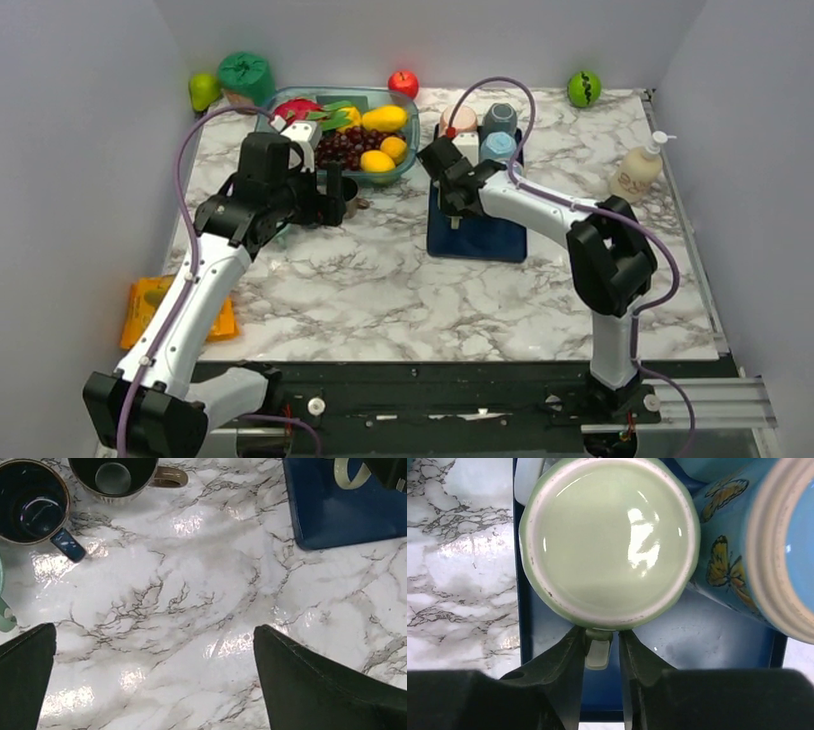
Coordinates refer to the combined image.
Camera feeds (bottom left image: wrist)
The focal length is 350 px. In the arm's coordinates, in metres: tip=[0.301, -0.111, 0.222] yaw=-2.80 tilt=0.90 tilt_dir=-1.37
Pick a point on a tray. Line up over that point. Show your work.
Tray: pixel (365, 511)
Going straight down, the gripper lands at: (126, 608)
Offset right in the picture ≈ 0.264 m
Offset up in the picture ≈ 0.106 m
Picture right, in the arm's axes = (cos(yaw), sin(yaw)) = (cos(-2.80), sin(-2.80)) = (-0.942, -0.335)
Picture up, in the arm's axes = (-sin(yaw), cos(yaw)) = (0.335, -0.942)
Move = offset right * picture right + offset up * picture up = 0.264 * (-0.942, -0.335) + 0.106 * (0.335, -0.942) = (-0.213, -0.188) m
Target = tip + move = (0.301, -0.111) + (-0.213, -0.188) = (0.088, -0.299) m
Length of the move = sqrt((-0.213)^2 + (-0.188)^2) = 0.284 m
Lined up already (within 0.02 m)? 0.284 >= 0.02, so no
